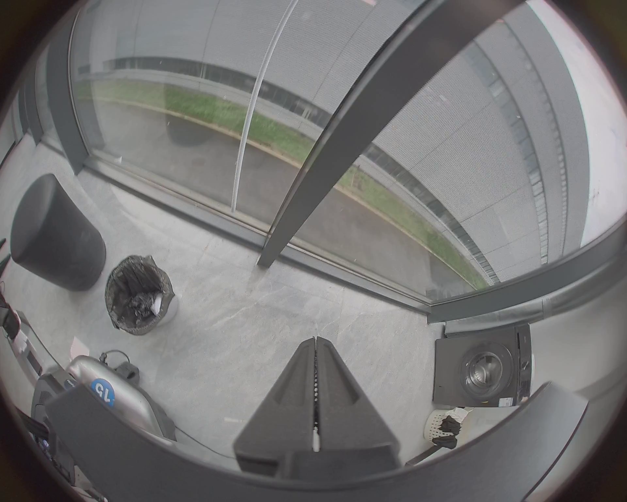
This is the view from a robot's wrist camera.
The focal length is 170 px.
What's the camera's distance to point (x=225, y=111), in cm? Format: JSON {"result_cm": 37.6}
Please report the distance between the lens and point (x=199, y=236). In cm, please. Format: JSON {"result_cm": 75.4}
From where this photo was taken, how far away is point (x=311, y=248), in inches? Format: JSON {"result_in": 36.3}
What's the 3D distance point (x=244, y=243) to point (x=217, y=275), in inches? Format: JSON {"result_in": 8.5}
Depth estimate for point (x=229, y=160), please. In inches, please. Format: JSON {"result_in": 20.8}
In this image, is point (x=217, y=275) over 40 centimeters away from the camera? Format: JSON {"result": true}
